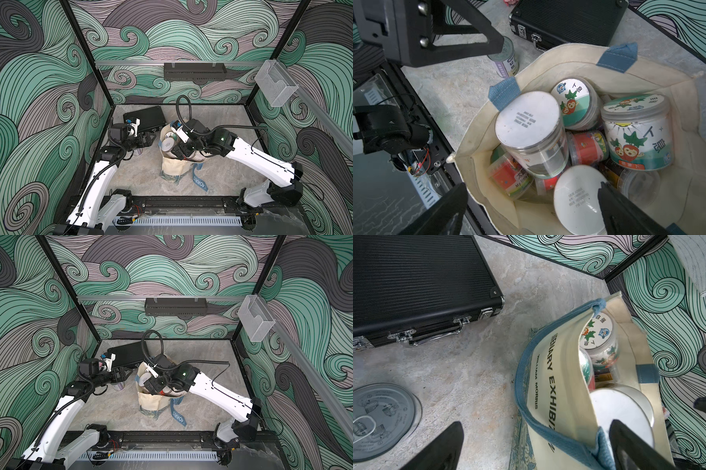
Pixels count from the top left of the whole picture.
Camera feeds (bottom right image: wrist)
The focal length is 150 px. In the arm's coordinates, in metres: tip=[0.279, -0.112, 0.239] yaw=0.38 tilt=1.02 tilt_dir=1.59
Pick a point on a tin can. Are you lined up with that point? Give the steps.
Tin can: pixel (372, 418)
Going straight down, the gripper lands at: (474, 420)
Error right in the image ≈ -0.120 m
Error up in the image ≈ 0.004 m
Image right, in the arm's axes = (cos(yaw), sin(yaw)) = (cos(0.38), sin(0.38)) = (0.929, 0.371)
Image up, in the arm's axes = (-sin(yaw), cos(yaw)) = (-0.371, 0.929)
Move = error right × image right + error up × image up = -0.120 × (0.929, 0.371) + 0.004 × (-0.371, 0.929) = (-0.113, -0.041) m
Target = tip + move = (0.279, -0.112) + (-0.113, -0.041) = (0.166, -0.153) m
Length of the move = √((-0.113)² + (-0.041)²) = 0.120 m
Lined up (within 0.02 m)? 0.120 ≥ 0.02, so no
